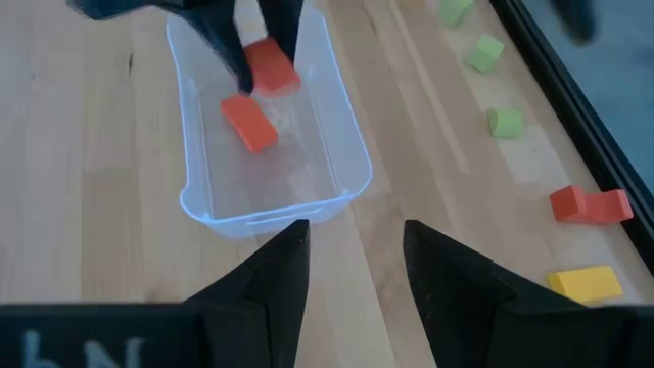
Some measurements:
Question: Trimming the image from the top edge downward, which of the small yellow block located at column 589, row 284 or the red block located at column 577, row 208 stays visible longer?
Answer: The small yellow block

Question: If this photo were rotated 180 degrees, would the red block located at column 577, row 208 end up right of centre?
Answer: No

